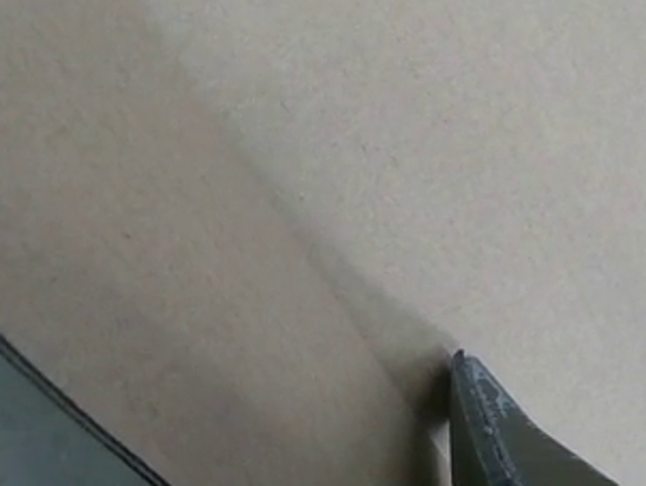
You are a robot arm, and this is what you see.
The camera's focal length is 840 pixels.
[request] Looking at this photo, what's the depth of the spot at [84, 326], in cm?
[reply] 10.3 cm
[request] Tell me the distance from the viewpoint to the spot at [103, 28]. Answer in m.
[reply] 0.110 m
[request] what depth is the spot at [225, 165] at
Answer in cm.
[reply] 12.1 cm
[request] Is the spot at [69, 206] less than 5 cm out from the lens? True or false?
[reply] False
